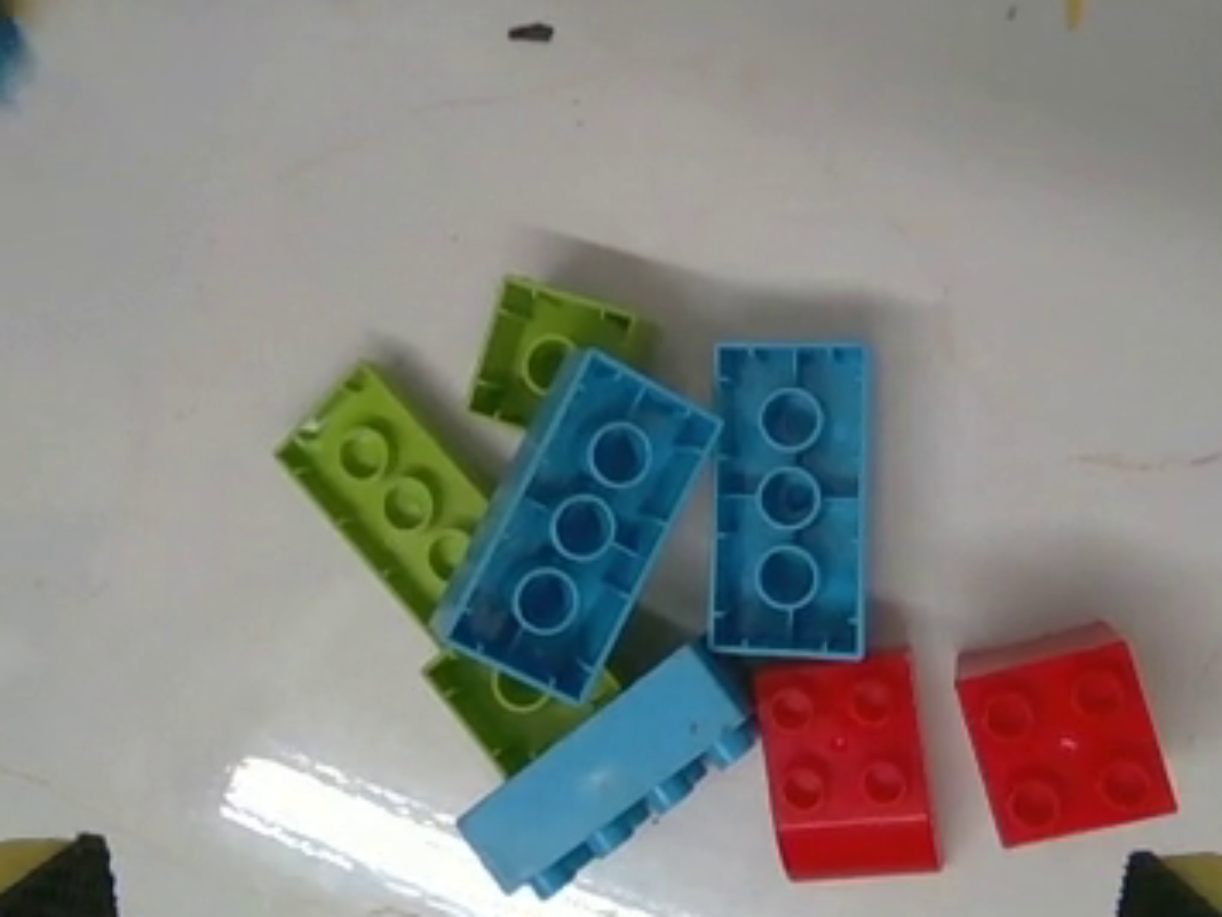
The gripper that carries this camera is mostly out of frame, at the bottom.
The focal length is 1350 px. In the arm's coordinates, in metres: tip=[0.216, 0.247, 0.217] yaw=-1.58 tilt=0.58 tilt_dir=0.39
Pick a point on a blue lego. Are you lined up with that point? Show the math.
Blue lego: at (629, 764)
Where the gripper would land: (842, 654)
Offset right in the picture ≈ -0.042 m
Offset up in the picture ≈ -0.021 m
Picture right, in the arm's axes = (cos(yaw), sin(yaw)) = (cos(-1.58), sin(-1.58)) = (-0.009, -1.000)
Picture up, in the arm's axes = (-sin(yaw), cos(yaw)) = (1.000, -0.009)
Move = offset right × picture right + offset up × picture up = -0.042 × (-0.009, -1.000) + (-0.021) × (1.000, -0.009) = (-0.021, 0.042) m
New position = tip + move = (0.216, 0.247) + (-0.021, 0.042) = (0.195, 0.289) m
Length of the move = √((-0.021)² + 0.042²) = 0.047 m
Lined up (within 0.02 m)? 0.047 ≥ 0.02, so no
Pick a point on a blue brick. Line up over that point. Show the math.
Blue brick: at (616, 448)
Where the gripper would land: (842, 654)
Offset right in the picture ≈ -0.043 m
Offset up in the picture ≈ 0.042 m
Picture right, in the arm's axes = (cos(yaw), sin(yaw)) = (cos(-1.58), sin(-1.58)) = (-0.009, -1.000)
Picture up, in the arm's axes = (-sin(yaw), cos(yaw)) = (1.000, -0.009)
Move = offset right × picture right + offset up × picture up = -0.043 × (-0.009, -1.000) + 0.042 × (1.000, -0.009) = (0.042, 0.043) m
New position = tip + move = (0.216, 0.247) + (0.042, 0.043) = (0.258, 0.290) m
Length of the move = √(0.042² + 0.043²) = 0.060 m
Lined up before moving (within 0.02 m)? 0.060 ≥ 0.02, so no
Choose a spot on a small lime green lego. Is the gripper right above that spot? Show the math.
Small lime green lego: at (540, 327)
Where the gripper would land: (842, 654)
Offset right in the picture ≈ -0.065 m
Offset up in the picture ≈ 0.068 m
Picture right, in the arm's axes = (cos(yaw), sin(yaw)) = (cos(-1.58), sin(-1.58)) = (-0.009, -1.000)
Picture up, in the arm's axes = (-sin(yaw), cos(yaw)) = (1.000, -0.009)
Move = offset right × picture right + offset up × picture up = -0.065 × (-0.009, -1.000) + 0.068 × (1.000, -0.009) = (0.069, 0.064) m
New position = tip + move = (0.216, 0.247) + (0.069, 0.064) = (0.285, 0.311) m
Length of the move = √(0.069² + 0.064²) = 0.094 m
Lined up (within 0.02 m)? 0.094 ≥ 0.02, so no
